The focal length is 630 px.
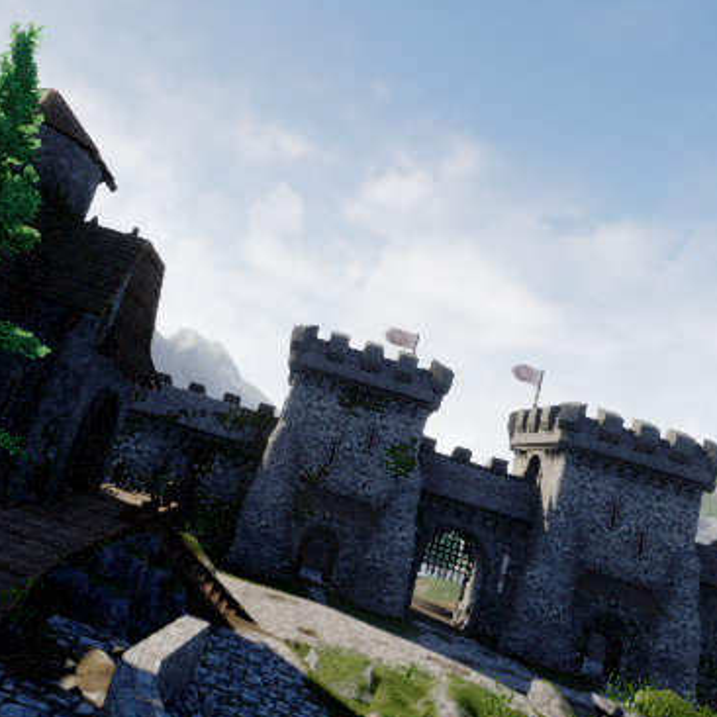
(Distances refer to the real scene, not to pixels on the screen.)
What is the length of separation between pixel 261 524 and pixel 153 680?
119ft

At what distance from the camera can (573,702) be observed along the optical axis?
3542 cm

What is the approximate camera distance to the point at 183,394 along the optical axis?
152 feet

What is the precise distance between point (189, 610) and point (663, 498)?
38.0 metres

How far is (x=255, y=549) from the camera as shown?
41801 millimetres

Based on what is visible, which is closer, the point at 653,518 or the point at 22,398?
the point at 22,398

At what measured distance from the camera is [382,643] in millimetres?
32715

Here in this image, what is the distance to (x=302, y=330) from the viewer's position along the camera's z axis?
4473 cm

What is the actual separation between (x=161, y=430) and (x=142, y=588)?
32850mm

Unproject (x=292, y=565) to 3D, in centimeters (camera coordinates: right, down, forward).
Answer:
(-467, 1388, 4293)

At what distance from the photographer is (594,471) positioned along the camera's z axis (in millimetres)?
46635

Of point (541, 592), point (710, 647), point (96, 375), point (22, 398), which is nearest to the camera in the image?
point (22, 398)

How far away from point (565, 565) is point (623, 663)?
7237 mm

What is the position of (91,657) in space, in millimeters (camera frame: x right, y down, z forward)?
(-3802, 4199, 8716)

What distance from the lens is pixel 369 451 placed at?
4474cm

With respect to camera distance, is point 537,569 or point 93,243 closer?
point 93,243

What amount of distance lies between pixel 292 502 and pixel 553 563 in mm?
18004

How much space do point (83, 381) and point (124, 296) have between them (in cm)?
333

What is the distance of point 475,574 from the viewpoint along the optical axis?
50.0m

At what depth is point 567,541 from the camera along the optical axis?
45081mm

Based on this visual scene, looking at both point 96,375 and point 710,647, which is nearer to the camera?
point 96,375

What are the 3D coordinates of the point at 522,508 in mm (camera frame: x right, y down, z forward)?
(11696, 10910, 48452)

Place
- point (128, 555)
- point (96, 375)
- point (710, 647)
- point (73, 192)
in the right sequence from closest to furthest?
point (128, 555)
point (96, 375)
point (73, 192)
point (710, 647)
